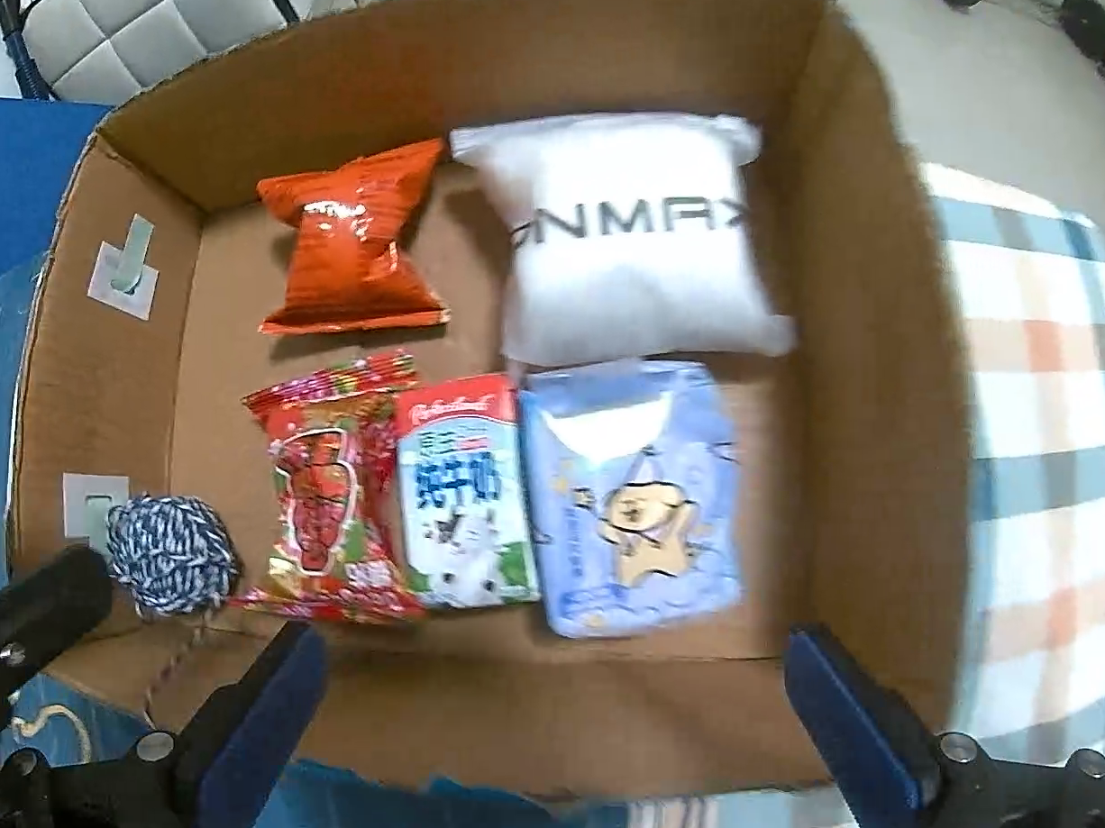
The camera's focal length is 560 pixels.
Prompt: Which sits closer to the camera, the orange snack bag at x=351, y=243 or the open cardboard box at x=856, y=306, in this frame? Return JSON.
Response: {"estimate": "open cardboard box"}

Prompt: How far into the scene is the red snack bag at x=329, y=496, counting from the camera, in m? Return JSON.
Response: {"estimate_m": 0.199}

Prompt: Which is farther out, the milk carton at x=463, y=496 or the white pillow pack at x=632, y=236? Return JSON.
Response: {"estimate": "milk carton"}

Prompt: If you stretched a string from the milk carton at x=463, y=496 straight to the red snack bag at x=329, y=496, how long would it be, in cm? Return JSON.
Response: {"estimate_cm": 5.2}

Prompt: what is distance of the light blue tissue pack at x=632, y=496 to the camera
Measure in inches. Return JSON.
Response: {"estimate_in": 7.9}

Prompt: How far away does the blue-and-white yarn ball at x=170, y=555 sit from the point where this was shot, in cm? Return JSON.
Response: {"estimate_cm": 19.9}

